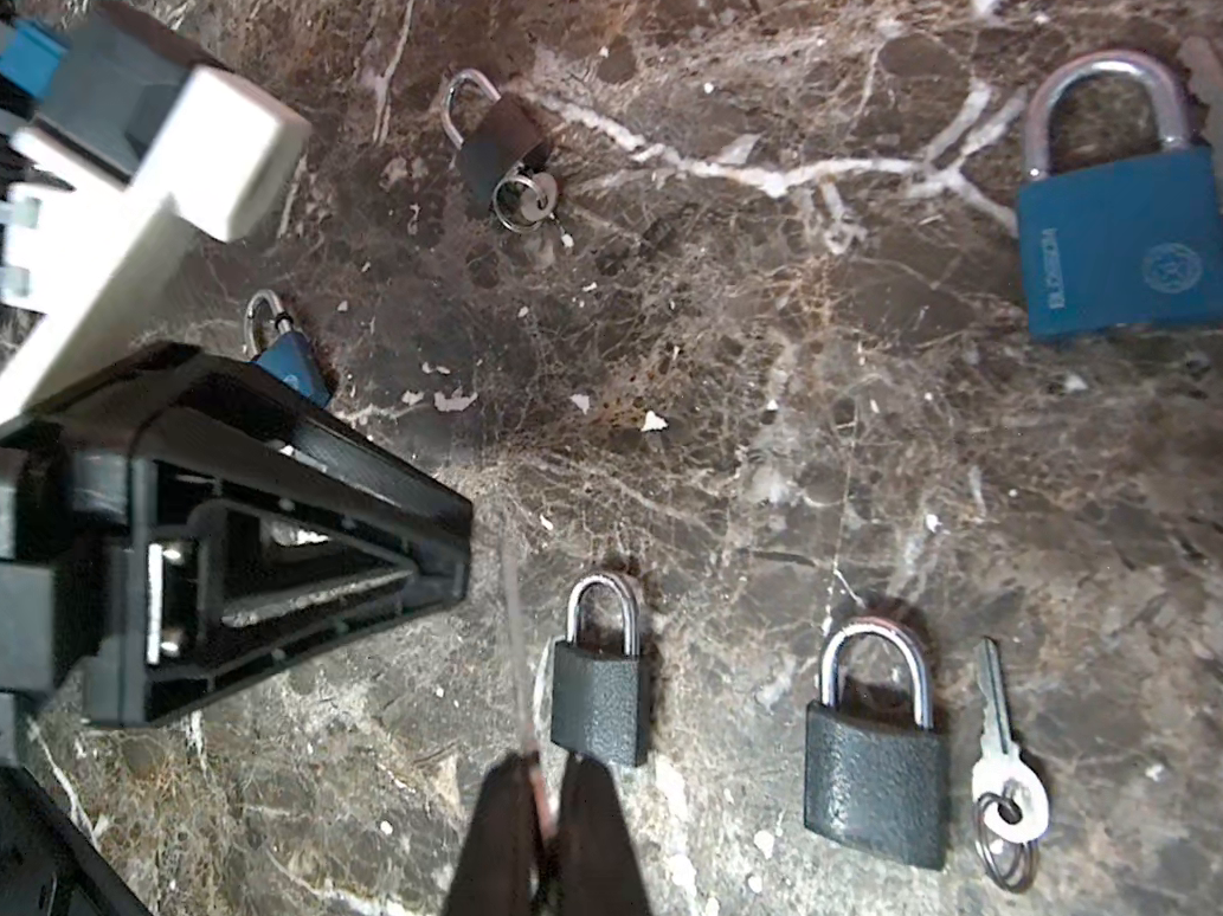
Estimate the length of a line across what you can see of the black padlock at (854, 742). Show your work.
True size ≈ 3.1 cm
Edges: (806, 741), (943, 744)
Size in the image = √((943 − 806)² + (744 − 741)²) = 137 px
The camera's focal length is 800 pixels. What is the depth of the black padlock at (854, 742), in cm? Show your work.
Distance from the camera = focal length × true size / size in the image = 800 × 3.1 / 137 = 18.1 cm
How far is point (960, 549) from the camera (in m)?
0.20
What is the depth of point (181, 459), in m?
0.17
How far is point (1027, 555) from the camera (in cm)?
18.8
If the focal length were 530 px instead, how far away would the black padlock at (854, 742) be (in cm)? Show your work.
Distance from the camera = focal length × true size / size in the image = 530 × 3.1 / 137 = 12.0 cm
